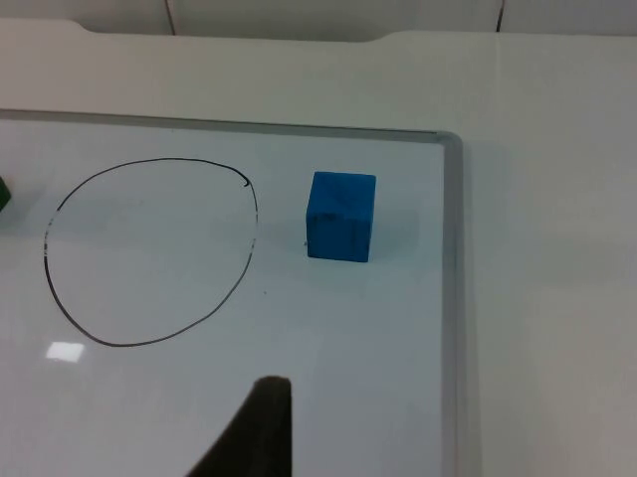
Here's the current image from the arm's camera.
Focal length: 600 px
* **the blue cube at (x=340, y=215) camera range:** 0.44 m
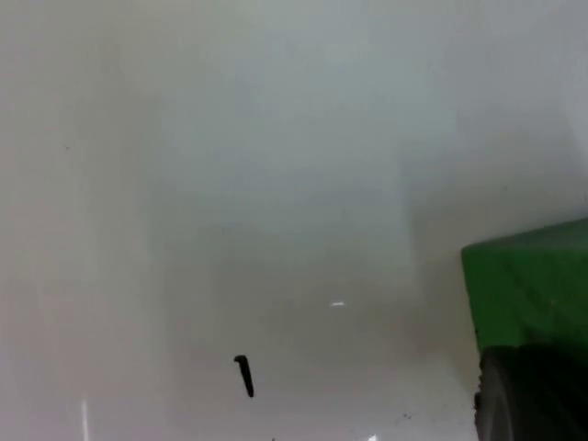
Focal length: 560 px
* **the spot at pixel (x=277, y=317) camera range:** 0.14 m
